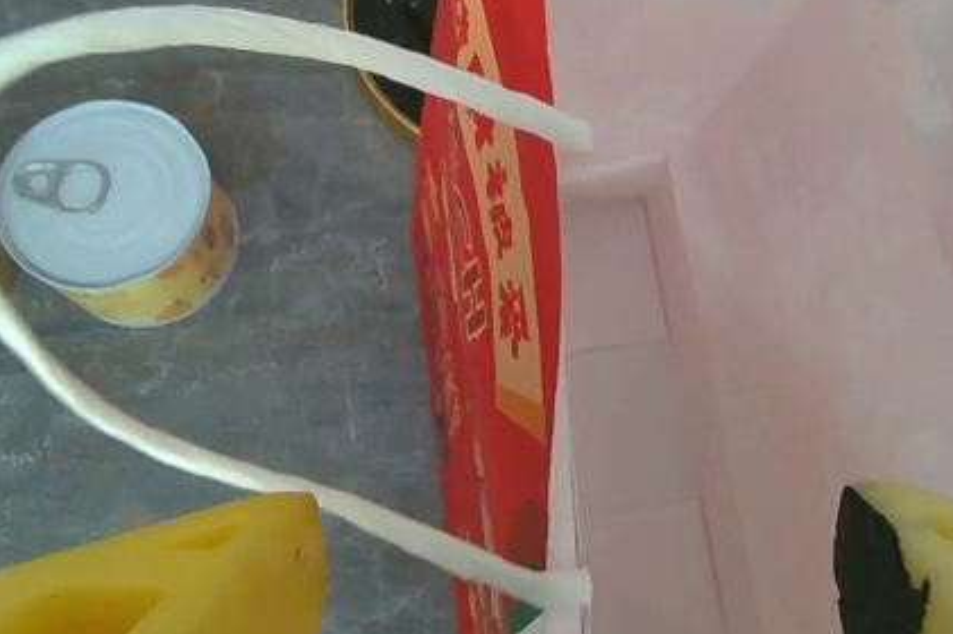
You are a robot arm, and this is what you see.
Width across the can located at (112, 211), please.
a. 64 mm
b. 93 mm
b
